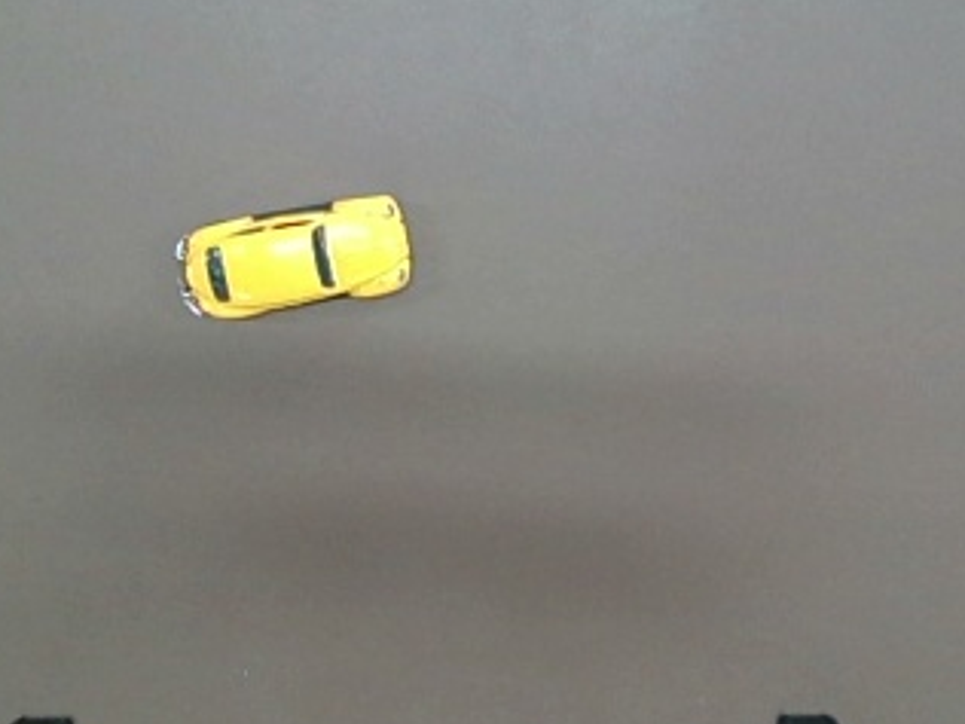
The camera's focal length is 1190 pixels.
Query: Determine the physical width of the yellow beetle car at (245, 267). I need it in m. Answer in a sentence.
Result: The width across the yellow beetle car at (245, 267) works out to 0.044 meters.
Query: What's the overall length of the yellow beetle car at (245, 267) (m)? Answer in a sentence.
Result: Judging from the image, the yellow beetle car at (245, 267) is about 0.106 meters long.
